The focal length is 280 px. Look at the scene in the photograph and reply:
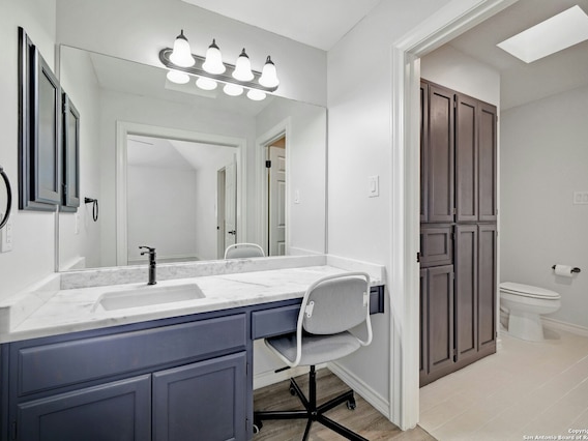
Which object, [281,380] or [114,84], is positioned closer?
[114,84]

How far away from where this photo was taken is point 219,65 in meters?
1.73

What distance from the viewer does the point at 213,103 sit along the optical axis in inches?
71.7

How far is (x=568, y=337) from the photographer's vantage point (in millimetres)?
2840

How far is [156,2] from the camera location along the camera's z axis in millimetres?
1576

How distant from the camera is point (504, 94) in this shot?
306 cm

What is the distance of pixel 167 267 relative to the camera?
5.31ft

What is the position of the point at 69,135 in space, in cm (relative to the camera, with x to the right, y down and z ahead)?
(-110, -42, 135)

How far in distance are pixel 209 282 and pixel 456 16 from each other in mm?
1787

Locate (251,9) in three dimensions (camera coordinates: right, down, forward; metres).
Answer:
(-0.27, -1.29, 1.73)

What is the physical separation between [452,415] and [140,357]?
1773 millimetres

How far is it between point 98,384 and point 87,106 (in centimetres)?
137

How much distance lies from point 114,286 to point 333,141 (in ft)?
5.55

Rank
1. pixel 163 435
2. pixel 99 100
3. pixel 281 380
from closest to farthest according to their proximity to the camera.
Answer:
pixel 163 435 < pixel 99 100 < pixel 281 380

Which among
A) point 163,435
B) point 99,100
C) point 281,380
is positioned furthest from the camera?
point 281,380

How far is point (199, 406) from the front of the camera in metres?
1.17

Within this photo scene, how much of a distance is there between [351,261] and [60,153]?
1710 mm

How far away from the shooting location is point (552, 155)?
10.1ft

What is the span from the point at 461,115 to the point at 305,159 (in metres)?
1.21

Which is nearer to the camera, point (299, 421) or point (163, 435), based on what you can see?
point (163, 435)

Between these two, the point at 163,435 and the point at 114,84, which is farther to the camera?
the point at 114,84

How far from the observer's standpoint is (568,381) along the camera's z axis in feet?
6.82

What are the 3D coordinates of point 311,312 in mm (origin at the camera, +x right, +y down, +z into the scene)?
(75, 425, 1330)
